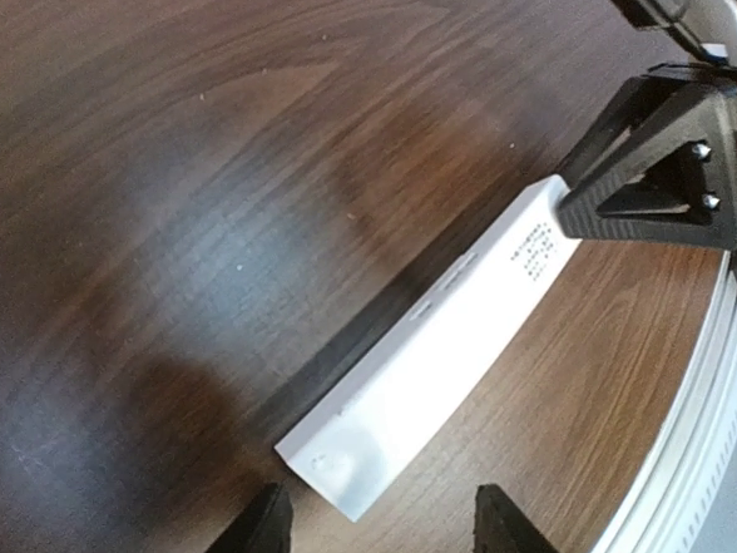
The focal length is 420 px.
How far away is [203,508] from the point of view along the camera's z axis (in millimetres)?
116

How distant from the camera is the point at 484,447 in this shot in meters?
0.158

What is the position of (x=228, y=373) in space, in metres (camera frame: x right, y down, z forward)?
(-0.045, 0.031, 0.127)

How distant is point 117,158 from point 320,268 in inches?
3.21

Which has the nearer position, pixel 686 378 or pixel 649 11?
pixel 649 11

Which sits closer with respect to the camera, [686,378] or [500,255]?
[500,255]

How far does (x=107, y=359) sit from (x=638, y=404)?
25.6 centimetres

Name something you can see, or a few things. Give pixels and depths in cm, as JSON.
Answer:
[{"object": "remote control", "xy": [443, 349], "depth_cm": 12.9}, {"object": "pale metal rail", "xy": [706, 449], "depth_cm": 22.9}]

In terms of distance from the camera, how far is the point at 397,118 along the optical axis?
0.543ft

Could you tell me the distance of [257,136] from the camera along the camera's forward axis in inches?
5.61

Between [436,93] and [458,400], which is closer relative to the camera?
[458,400]

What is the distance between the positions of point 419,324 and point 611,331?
13.2cm

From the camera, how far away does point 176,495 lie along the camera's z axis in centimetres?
11.4

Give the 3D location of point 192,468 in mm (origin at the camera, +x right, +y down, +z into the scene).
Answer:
(-57, 61, 118)

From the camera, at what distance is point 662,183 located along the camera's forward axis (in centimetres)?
15.5

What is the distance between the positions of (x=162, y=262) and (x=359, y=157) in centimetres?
8.1

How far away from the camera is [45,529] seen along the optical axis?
0.094 m

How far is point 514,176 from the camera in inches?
7.28
